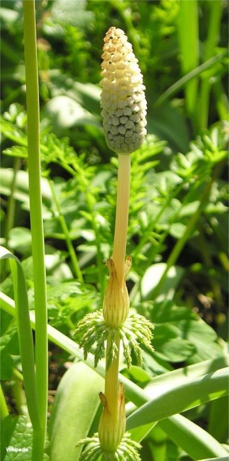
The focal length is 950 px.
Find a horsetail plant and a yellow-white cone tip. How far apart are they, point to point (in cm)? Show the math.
Horsetail plant: at (117, 297), depth ≈ 20.0 cm
Yellow-white cone tip: at (122, 95), depth ≈ 18.7 cm
Gap across the image ≈ 4.1 cm
Depth gap = 20.0 - 18.7 = 1.3 cm
Straight-line distance = √(gap across the image² + depth gap²) = √(4.1² + 1.3²) = 4.3 cm
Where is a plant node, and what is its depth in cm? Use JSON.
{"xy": [125, 333], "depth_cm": 20.2}
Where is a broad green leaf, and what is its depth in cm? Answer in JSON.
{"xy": [73, 412], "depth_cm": 25.3}
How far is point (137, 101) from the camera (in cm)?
18.8
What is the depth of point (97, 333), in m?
0.202
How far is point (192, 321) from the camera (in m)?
0.287
